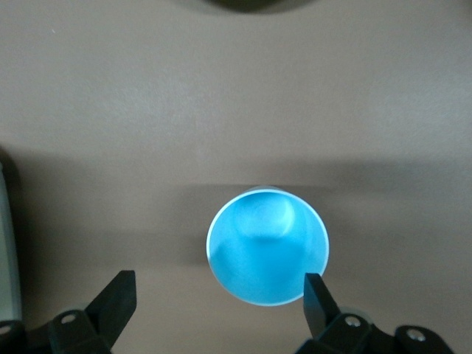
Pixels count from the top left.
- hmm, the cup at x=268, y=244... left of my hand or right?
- Right
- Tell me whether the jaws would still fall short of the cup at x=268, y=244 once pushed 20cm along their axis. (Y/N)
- N
